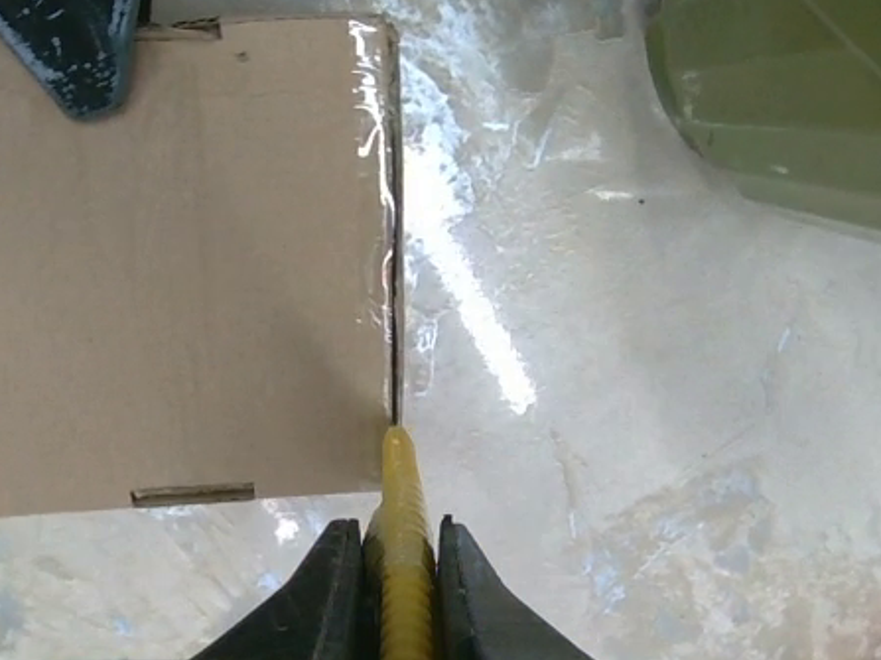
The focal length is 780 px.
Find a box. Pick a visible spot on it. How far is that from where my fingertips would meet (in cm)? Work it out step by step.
Where the fingertips would meet: at (400, 536), depth ~ 14.9 cm
Box: at (170, 272), depth ~ 17.3 cm
Forward = object depth - fingertip depth = 17.3 - 14.9 = 2.4 cm
Right of the fingertips ~ -5.2 cm
Down from the fingertips ~ -5.6 cm
Distance = sqrt(forward**2 + right**2 + down**2) = sqrt(2.4**2 + (-5.2)**2 + (-5.6)**2) = 8.0 cm
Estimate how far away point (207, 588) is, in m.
0.27
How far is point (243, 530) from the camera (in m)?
0.27
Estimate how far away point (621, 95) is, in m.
0.23
